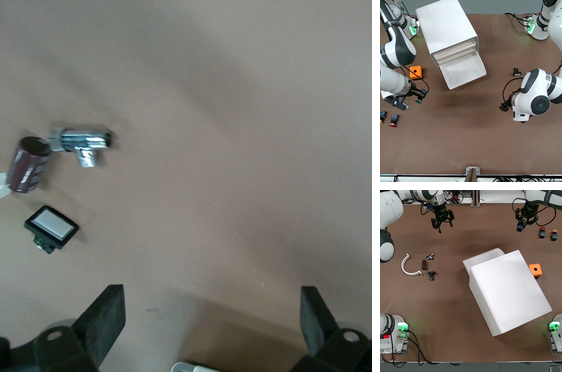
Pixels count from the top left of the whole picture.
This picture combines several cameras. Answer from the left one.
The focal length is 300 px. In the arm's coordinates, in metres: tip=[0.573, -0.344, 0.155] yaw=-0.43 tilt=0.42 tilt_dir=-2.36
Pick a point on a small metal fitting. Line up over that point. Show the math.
Small metal fitting: at (83, 144)
Where the gripper would land: (244, 178)
Gap right in the image ≈ -0.154 m
Gap up in the image ≈ 0.039 m
Image right, in the arm's axes = (cos(yaw), sin(yaw)) = (cos(-0.43), sin(-0.43)) = (0.909, -0.417)
Image up, in the arm's axes = (-sin(yaw), cos(yaw)) = (0.417, 0.909)
Move = gap right × image right + gap up × image up = -0.154 × (0.909, -0.417) + 0.039 × (0.417, 0.909) = (-0.124, 0.100) m
New position = tip + move = (0.573, -0.344) + (-0.124, 0.100) = (0.449, -0.244) m
Length of the move = √((-0.124)² + 0.100²) = 0.159 m
Lined up to begin with (within 0.02 m)? 0.159 ≥ 0.02, so no
